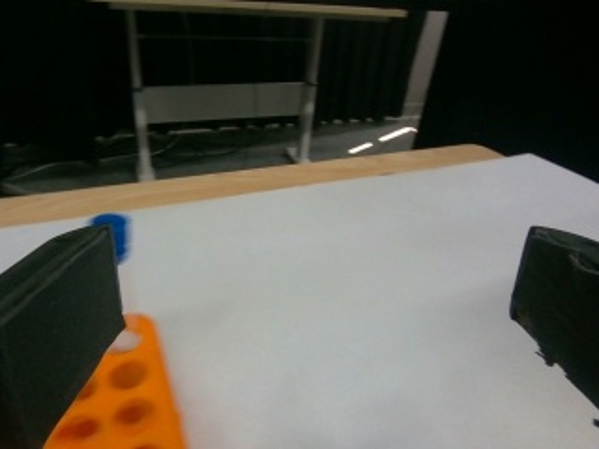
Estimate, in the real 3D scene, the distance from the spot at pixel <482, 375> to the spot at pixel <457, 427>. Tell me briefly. About 0.049 meters.
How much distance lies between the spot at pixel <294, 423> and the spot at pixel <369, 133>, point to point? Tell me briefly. Close to 2.423 meters.
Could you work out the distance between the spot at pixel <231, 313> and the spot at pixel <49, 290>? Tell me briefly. Roughly 0.238 meters.
